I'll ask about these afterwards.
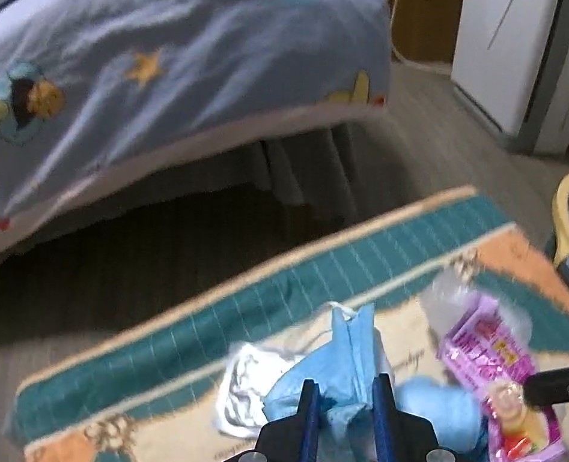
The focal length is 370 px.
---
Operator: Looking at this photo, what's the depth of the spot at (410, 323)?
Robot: 0.270 meters.
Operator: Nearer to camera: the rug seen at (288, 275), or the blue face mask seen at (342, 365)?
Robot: The blue face mask.
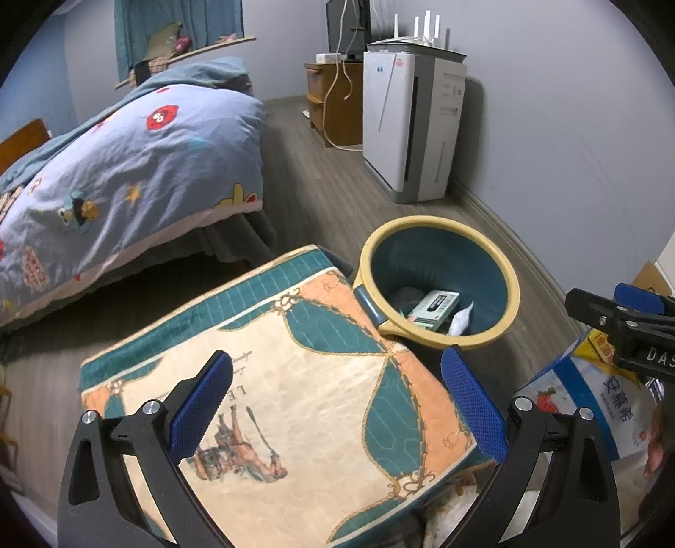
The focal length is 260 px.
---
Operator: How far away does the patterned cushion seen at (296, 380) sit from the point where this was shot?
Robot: 0.298 meters.
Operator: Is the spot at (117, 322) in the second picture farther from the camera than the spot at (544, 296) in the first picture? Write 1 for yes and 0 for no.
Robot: 1
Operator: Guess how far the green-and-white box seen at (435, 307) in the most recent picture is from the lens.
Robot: 0.486 meters.
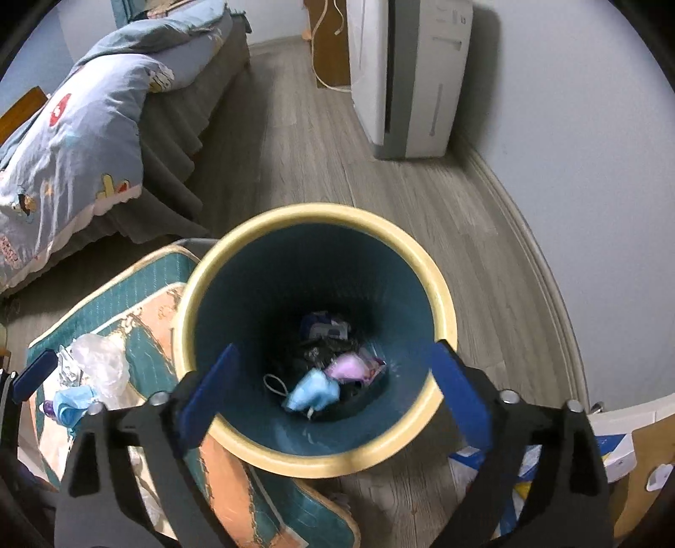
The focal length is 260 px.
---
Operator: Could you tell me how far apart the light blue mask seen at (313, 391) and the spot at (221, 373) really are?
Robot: 0.250 meters.
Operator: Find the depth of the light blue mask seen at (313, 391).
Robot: 0.315 meters.
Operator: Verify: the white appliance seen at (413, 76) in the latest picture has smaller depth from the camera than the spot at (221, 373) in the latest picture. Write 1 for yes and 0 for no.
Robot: 0
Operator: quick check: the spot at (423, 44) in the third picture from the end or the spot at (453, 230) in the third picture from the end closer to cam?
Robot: The spot at (453, 230) in the third picture from the end.
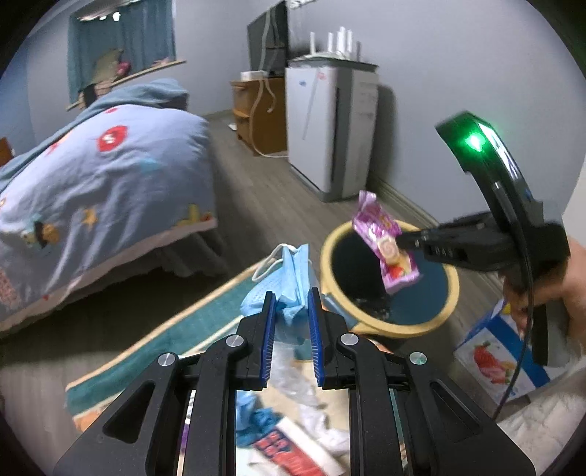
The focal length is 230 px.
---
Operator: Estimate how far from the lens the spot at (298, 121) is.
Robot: 0.894 meters.
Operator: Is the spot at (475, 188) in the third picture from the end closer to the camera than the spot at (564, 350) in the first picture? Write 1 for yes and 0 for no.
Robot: 0
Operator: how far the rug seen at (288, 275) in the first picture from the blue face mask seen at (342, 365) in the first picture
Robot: 0.185 meters.
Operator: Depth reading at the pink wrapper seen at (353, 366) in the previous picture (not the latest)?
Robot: 0.329 meters.
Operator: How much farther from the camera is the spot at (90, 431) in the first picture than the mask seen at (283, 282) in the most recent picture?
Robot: 0.095 meters.
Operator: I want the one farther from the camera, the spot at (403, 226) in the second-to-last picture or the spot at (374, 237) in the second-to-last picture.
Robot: The spot at (403, 226) in the second-to-last picture.
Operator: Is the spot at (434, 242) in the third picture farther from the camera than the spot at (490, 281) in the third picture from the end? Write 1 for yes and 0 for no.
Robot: 1
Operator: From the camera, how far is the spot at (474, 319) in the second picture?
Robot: 0.461 meters.
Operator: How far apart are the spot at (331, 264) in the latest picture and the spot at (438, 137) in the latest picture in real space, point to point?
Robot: 0.642 meters.
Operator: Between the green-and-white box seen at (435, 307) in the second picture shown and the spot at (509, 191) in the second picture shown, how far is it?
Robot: 0.546 meters.
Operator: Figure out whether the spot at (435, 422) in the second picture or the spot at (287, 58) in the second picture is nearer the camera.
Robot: The spot at (435, 422) in the second picture.
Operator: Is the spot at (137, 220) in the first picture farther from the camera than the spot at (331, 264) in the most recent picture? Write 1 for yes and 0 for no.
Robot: 1
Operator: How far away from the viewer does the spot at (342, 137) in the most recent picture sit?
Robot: 0.772 meters.
